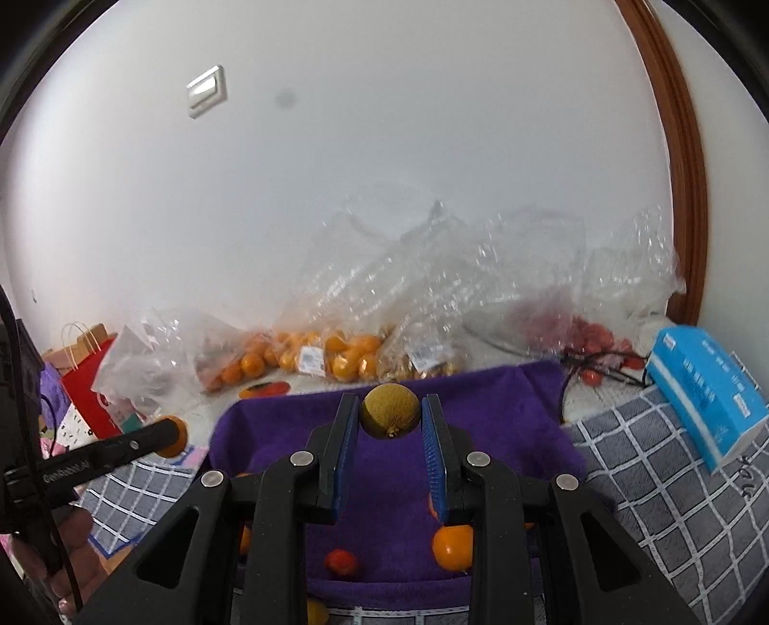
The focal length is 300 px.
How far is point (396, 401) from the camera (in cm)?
11.3
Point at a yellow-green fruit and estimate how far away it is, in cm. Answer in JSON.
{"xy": [390, 413], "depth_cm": 11.0}
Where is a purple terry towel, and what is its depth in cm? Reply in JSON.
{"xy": [505, 406], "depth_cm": 26.3}
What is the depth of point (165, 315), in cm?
32.2
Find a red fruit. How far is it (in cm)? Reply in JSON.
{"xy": [340, 563], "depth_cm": 14.9}
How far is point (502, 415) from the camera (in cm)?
26.2
